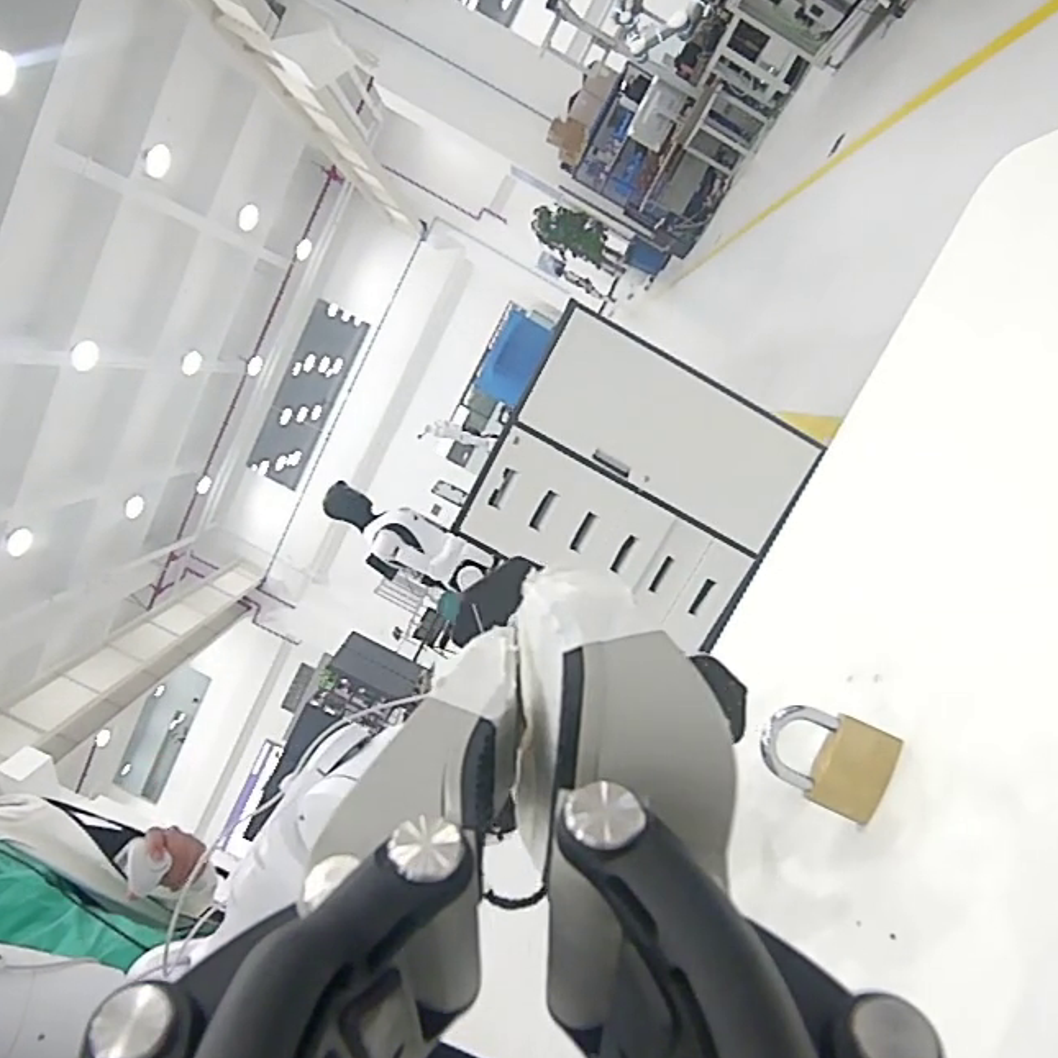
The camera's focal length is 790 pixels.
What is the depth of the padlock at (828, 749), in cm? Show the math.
Physical size ≈ 4.3 cm
Edge pixels: (807, 798), (844, 716)
Size in the image = √((844 − 807)² + (798 − 716)²) = 90 px
Depth = focal length × physical size / size in the image = 790 × 4.3 / 90 = 37.7 cm
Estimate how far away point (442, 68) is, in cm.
499.7
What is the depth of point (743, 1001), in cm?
6.9
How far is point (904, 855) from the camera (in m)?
0.336
